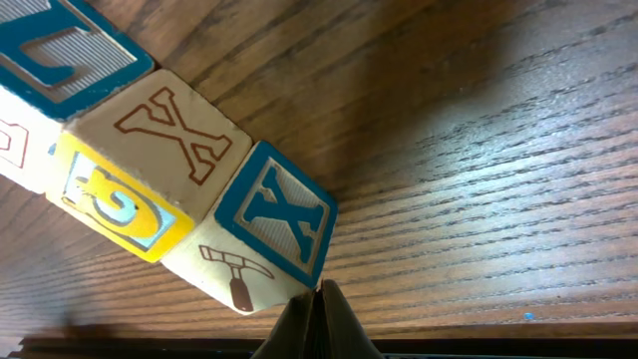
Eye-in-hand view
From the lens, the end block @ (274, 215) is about 8.0 centimetres away.
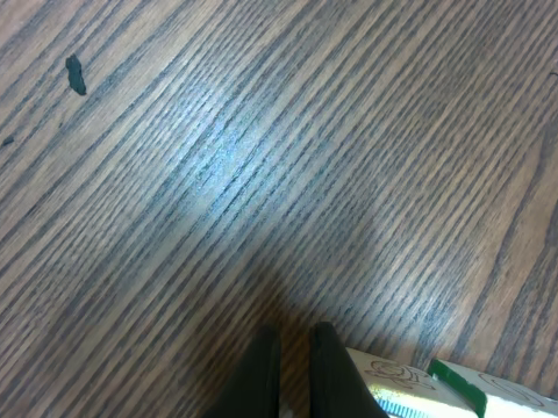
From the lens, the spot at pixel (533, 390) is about 11.4 centimetres away.
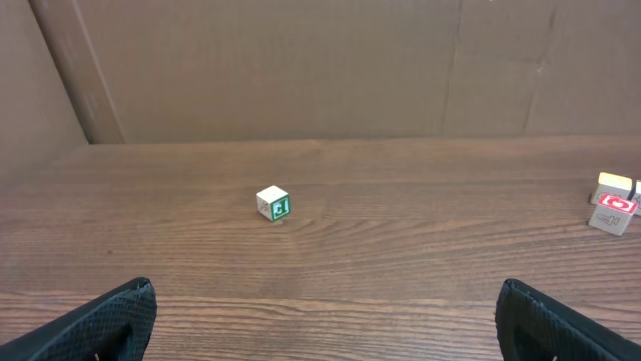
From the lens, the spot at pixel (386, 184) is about 46.8 centimetres away.
